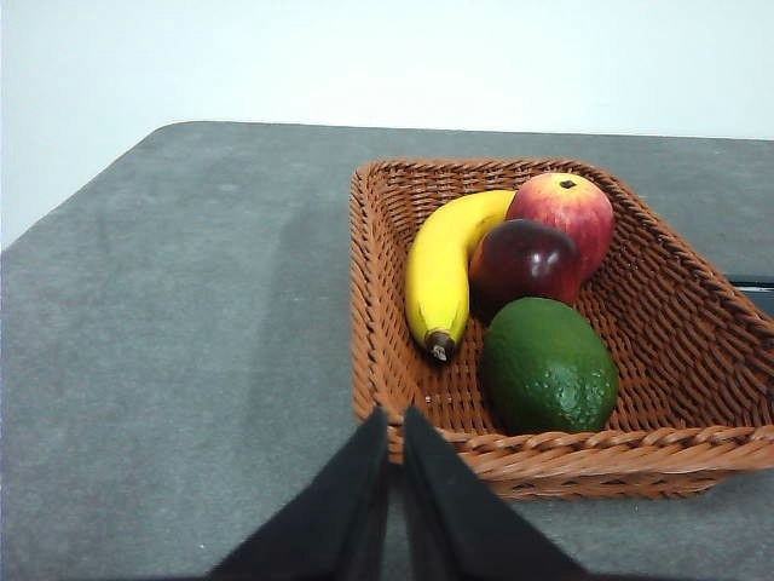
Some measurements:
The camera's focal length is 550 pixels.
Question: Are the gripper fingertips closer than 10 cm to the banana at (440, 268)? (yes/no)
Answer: no

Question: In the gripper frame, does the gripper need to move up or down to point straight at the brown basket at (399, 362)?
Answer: down

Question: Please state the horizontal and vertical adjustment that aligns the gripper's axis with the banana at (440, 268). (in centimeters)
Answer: right: 2.5 cm, down: 2.6 cm

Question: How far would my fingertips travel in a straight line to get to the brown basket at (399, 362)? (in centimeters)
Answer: approx. 13.9 cm

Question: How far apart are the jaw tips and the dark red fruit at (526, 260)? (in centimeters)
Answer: approx. 19.1 cm

